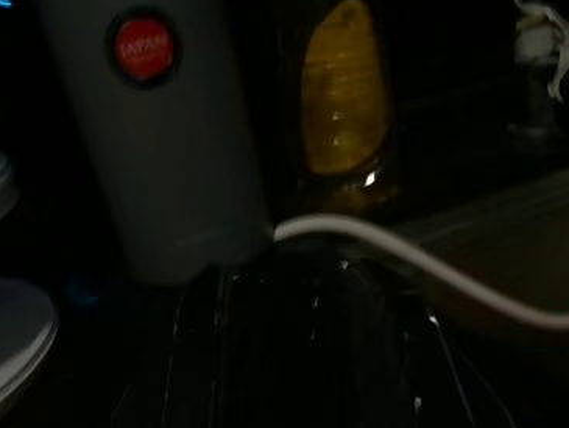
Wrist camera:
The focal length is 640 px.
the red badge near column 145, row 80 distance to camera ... 0.383 m
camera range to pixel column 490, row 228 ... 0.531 m
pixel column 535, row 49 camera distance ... 0.581 m
